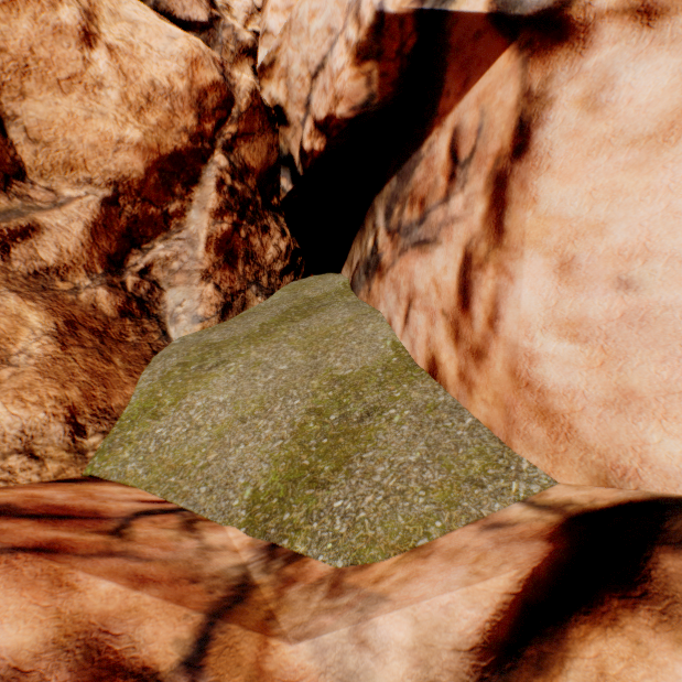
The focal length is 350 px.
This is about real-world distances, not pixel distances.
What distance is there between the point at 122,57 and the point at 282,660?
794 cm

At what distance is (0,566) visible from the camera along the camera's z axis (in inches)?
98.2

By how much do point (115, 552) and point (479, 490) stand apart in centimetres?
311

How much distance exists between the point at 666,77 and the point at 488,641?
12.9 ft

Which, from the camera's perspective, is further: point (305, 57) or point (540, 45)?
point (305, 57)

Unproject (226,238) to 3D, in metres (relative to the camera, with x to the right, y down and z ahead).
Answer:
(-2.61, -2.34, 8.00)

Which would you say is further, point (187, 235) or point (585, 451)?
point (187, 235)

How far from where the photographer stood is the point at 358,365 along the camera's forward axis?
222 inches

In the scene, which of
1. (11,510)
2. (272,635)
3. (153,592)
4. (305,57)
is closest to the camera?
(272,635)

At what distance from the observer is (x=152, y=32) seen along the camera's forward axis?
19.2 ft

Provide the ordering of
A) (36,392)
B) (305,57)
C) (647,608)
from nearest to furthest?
(647,608) → (36,392) → (305,57)

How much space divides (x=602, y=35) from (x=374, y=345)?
14.4ft

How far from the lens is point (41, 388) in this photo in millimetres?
4665

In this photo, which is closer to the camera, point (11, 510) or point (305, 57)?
point (11, 510)

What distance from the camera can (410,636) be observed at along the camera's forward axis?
2040 millimetres

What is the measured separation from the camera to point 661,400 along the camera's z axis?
2.49m

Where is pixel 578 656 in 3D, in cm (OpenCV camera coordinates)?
(122, 161, 182)

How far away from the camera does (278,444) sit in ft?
15.0

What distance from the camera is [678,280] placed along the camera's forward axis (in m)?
2.44

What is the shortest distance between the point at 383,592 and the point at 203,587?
1.31 meters

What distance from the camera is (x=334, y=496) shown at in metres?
3.52

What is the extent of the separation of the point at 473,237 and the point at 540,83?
155 centimetres

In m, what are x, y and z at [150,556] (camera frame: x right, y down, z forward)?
(-1.55, 1.76, 2.89)
